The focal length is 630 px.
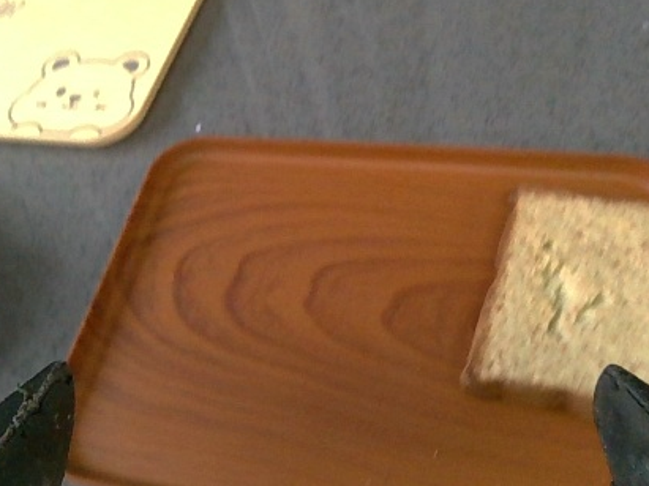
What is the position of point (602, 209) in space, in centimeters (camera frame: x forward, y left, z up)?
(32.3, -13.8, 1.7)

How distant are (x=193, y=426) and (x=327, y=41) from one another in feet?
0.958

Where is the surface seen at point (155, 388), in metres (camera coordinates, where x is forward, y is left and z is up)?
(0.316, 0.086, -0.075)

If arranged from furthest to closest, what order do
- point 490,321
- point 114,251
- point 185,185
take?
point 185,185
point 114,251
point 490,321

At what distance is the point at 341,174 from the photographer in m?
0.382

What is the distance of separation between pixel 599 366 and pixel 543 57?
227 mm

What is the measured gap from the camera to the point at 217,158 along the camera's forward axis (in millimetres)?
402

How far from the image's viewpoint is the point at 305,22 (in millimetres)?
476

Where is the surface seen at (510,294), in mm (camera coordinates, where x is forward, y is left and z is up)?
(305, -88, -24)

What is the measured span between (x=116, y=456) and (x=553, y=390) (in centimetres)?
20.5

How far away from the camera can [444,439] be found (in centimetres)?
28.7

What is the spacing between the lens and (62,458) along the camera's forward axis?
0.301 ft

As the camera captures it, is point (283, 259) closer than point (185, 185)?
Yes

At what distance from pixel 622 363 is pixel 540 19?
10.46 inches

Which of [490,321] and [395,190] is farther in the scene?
[395,190]

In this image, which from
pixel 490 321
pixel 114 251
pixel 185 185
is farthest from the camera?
pixel 185 185

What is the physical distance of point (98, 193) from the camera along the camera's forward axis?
1.315 ft

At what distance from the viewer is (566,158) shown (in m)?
0.362

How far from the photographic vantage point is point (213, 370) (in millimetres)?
317

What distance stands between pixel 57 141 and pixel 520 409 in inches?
13.45

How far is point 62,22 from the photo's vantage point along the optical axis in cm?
52.2

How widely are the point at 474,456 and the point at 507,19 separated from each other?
1.011 ft

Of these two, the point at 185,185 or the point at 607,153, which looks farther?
the point at 185,185
